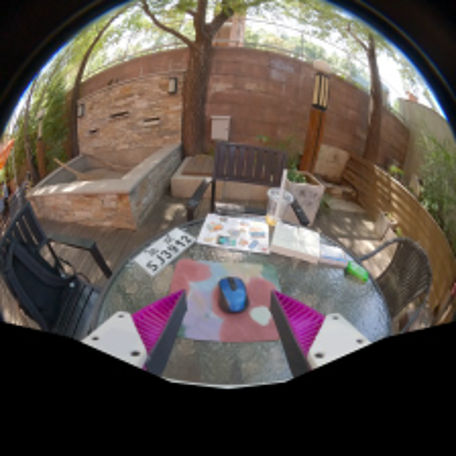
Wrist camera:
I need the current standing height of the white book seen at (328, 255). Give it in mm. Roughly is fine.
It stands 17 mm high.
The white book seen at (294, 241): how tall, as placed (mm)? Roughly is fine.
Its top is 26 mm up.
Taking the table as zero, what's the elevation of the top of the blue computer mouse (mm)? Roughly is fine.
It reaches 34 mm.
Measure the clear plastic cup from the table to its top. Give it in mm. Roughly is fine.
I'd say 108 mm.
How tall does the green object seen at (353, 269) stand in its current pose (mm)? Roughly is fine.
It's 18 mm tall.
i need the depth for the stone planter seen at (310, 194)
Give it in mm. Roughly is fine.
I'd say 1648 mm.
